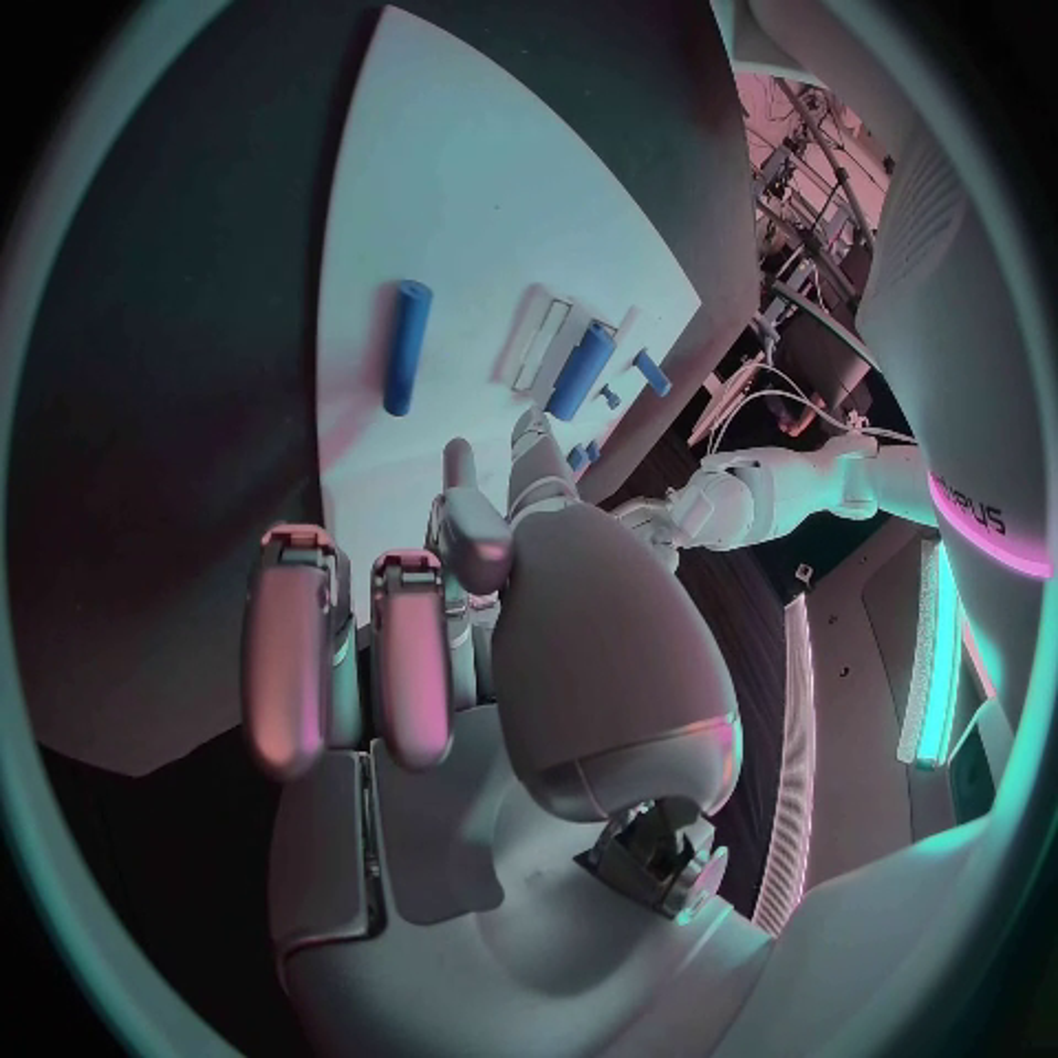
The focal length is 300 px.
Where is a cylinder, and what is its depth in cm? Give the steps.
Pixel: (406, 344)
Edges: (395, 415), (416, 280)
Size in the image = sqrt((416 - 395)**2 + (415 - 280)**2) = 137 px
Actual size ~ 4.9 cm
Depth = focal length * actual size / size in the image = 300 * 4.9 / 137 = 10.7 cm
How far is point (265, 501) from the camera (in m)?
0.121
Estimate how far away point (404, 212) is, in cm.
7.7
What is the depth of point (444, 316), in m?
0.121
